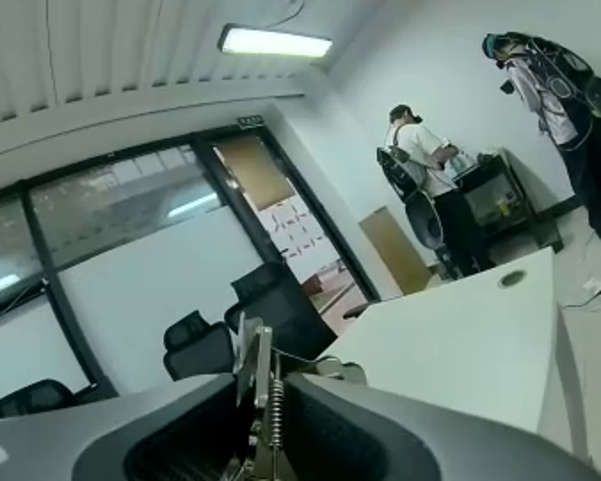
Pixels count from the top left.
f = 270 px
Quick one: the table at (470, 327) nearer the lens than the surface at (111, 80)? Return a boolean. true
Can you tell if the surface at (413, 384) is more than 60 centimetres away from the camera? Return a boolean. false
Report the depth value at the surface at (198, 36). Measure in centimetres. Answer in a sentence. The surface at (198, 36) appears at a camera distance of 168.8 centimetres.
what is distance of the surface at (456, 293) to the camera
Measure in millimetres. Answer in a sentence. Looking through the camera, the surface at (456, 293) is about 635 millimetres away.
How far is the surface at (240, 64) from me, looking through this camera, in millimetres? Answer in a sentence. Measured from the camera, the surface at (240, 64) is 2287 millimetres away.
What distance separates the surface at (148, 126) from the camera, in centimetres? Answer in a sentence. Looking through the camera, the surface at (148, 126) is about 194.4 centimetres away.
